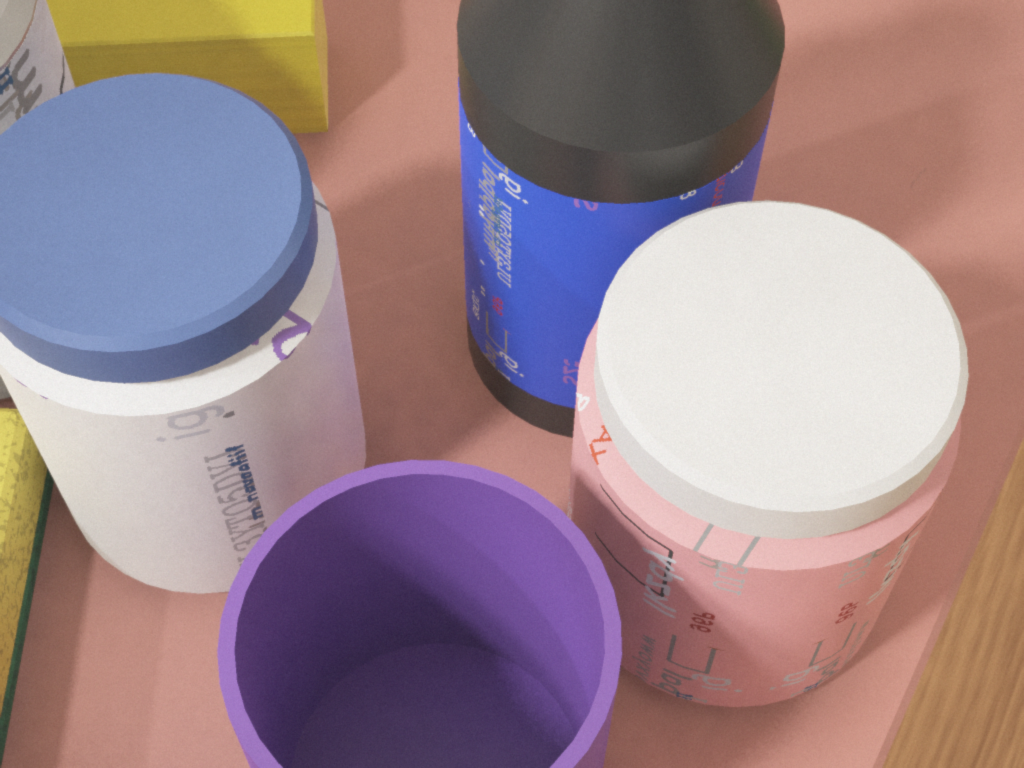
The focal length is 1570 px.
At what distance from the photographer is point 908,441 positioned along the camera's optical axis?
28.7 centimetres

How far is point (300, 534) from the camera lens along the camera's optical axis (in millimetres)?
296

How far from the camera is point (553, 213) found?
326 millimetres

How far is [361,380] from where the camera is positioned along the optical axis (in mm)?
410

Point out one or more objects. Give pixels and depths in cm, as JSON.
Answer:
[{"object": "jar", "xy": [173, 321], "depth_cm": 28.8}]

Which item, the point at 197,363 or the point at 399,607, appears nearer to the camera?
the point at 197,363

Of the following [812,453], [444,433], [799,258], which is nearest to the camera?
[812,453]

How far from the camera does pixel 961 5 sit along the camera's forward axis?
482 millimetres

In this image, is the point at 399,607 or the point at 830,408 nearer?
the point at 830,408

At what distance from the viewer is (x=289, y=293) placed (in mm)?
303

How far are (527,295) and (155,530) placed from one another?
0.097 metres

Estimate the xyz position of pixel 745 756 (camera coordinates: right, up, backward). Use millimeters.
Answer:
(53, -85, -357)

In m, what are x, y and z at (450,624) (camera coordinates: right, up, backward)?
(-0.014, -0.055, -0.357)

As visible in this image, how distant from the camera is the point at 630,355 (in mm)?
296

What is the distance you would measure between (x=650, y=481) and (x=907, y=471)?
0.153 ft

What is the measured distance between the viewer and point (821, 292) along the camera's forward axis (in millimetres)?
304

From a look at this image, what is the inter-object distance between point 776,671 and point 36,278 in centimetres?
17.3

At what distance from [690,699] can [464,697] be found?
5.1cm
